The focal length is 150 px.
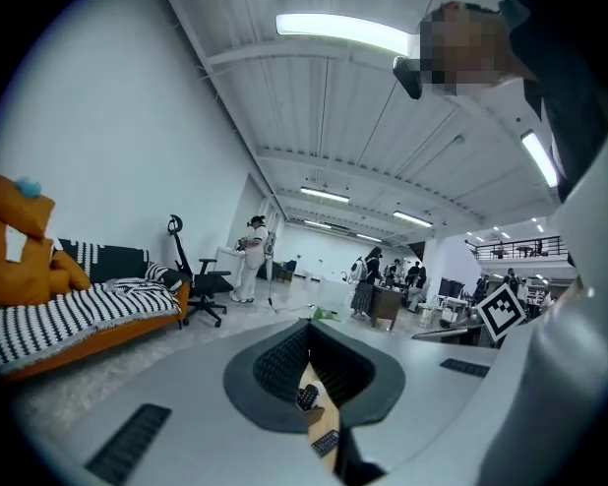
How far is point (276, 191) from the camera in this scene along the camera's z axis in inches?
171.51

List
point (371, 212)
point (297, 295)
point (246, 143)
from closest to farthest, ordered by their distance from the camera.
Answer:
point (246, 143) → point (297, 295) → point (371, 212)

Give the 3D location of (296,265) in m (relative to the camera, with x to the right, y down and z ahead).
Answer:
(-0.249, 0.744, 4.933)

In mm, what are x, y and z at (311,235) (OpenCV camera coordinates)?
(249, -251, 5038)

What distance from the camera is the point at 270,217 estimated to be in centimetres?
473.4

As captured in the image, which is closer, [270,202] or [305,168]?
[305,168]

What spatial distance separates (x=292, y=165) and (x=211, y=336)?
3304 mm

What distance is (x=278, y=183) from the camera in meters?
4.054

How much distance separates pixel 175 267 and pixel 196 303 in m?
0.554

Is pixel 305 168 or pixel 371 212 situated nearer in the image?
pixel 305 168

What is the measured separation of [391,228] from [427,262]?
1695 millimetres

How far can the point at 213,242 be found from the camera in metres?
2.302

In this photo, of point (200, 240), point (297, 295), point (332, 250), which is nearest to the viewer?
point (200, 240)

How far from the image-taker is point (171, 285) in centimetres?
101.9

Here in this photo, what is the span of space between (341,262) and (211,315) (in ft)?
13.505

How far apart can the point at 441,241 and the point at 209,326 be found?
19.435 ft

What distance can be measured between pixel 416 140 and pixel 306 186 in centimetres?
277.0

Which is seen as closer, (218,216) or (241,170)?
(218,216)

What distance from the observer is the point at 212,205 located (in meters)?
2.078

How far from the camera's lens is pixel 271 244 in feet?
7.813

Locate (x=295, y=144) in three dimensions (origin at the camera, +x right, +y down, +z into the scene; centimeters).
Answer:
(-15.2, -176.7, 238.2)

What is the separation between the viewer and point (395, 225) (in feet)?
14.309

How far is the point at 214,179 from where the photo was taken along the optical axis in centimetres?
195.4
